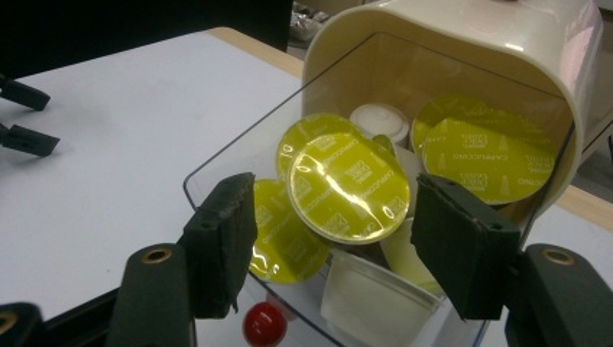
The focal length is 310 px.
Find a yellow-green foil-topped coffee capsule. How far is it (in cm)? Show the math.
Location: (347, 184)
Opposite edges: (294, 162), (404, 217)
Size in the image = √((404 − 294)² + (217 − 162)²) = 123 px
Physical size ≈ 5.1 cm
Distance from the camera = focal length × physical size ÷ size in the image = 310 × 5.1 ÷ 123 = 12.9 cm
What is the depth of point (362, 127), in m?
0.188
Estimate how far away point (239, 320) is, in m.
0.237
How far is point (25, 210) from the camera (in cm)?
28.3
